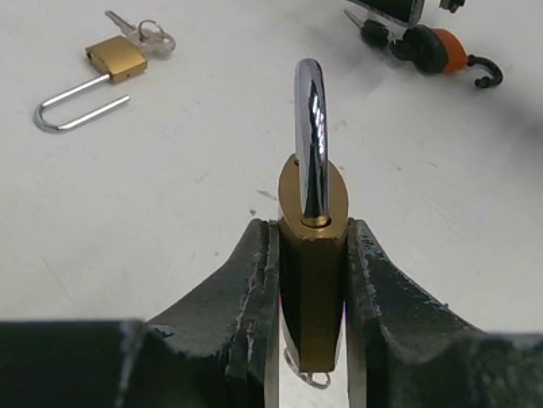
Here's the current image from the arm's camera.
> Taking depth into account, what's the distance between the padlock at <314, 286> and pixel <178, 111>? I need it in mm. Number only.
242
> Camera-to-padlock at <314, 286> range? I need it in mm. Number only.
124
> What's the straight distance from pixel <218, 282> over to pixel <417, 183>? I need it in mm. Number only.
279
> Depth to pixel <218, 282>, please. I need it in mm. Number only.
99
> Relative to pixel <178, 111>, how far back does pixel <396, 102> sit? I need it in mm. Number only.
58
